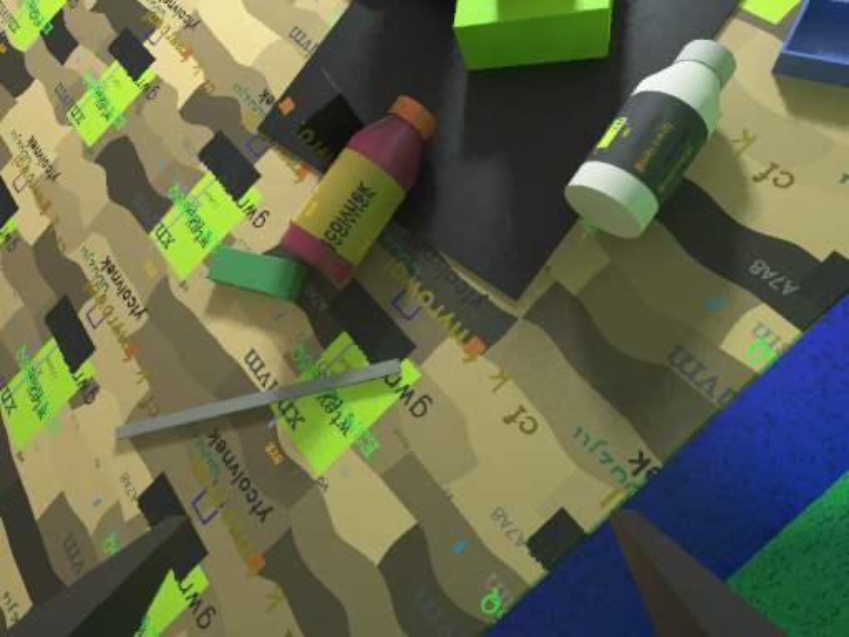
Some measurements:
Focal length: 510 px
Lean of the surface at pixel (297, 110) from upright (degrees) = 90
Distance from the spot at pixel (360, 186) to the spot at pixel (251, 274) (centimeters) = 11.3
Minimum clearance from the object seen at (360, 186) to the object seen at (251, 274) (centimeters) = 0.5
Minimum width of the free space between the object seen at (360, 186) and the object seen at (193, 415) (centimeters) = 5.5
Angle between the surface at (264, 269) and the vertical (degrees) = 90
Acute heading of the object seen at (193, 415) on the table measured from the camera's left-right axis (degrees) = 10
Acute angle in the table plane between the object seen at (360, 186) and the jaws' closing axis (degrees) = 52
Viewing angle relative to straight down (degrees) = 23
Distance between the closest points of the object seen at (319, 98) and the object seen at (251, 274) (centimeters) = 7.0
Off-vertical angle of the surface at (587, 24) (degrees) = 0
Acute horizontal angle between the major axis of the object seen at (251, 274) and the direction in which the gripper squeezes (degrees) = 19
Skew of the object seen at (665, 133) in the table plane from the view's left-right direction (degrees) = 52
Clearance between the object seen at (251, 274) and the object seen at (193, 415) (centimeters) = 5.8
